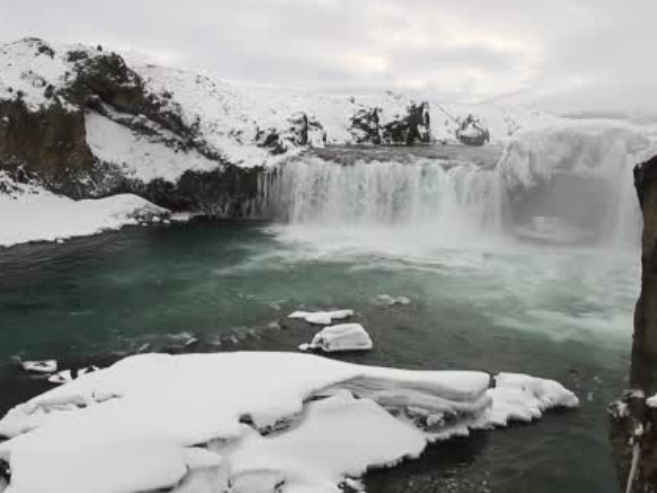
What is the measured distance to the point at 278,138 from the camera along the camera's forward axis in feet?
111

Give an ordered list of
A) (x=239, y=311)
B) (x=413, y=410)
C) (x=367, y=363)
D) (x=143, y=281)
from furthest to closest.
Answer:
(x=143, y=281)
(x=239, y=311)
(x=367, y=363)
(x=413, y=410)

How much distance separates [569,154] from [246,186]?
1580 cm

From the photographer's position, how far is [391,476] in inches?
337

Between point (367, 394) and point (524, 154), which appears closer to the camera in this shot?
point (367, 394)

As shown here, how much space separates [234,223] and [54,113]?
1043 cm

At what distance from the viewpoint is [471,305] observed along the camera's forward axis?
16964mm

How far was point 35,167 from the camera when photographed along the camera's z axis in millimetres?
28739

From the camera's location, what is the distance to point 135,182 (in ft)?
102

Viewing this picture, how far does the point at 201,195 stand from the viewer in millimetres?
31885

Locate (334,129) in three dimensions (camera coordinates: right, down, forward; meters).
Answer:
(0.63, -12.21, 62.49)

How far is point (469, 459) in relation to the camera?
9.10 meters

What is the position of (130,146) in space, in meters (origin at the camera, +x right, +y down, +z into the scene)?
(-10.82, -5.45, 32.50)

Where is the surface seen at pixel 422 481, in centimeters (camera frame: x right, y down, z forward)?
(133, 332, 849)

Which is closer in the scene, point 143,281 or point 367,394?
point 367,394

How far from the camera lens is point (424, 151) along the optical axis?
45.9 metres

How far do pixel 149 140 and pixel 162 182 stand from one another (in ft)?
10.1

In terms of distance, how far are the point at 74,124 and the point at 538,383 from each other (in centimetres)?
2680

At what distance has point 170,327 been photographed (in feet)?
48.8

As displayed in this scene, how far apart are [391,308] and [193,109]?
70.8 feet

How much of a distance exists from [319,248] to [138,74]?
17045mm

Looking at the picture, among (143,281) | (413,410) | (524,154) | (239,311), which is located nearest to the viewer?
(413,410)

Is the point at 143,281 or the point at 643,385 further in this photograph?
the point at 143,281
